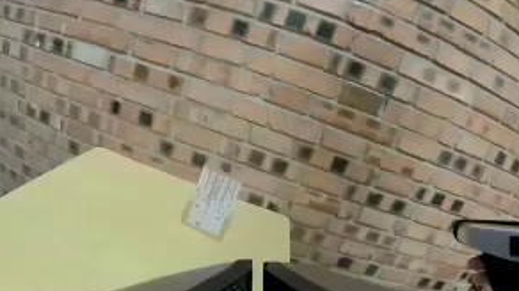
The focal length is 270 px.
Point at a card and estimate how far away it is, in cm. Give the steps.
Pixel: (212, 199)
Edge pixels: (194, 194), (233, 210)
Size in the image = √((233 − 194)² + (210 − 194)²) = 42 px
Actual size ≈ 9.5 cm
Depth = focal length × actual size / size in the image = 270 × 9.5 / 42 = 61.1 cm
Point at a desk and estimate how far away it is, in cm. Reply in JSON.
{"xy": [57, 247], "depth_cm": 38.3}
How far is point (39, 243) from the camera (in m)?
0.372
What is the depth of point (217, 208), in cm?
57.3
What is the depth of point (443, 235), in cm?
72.3
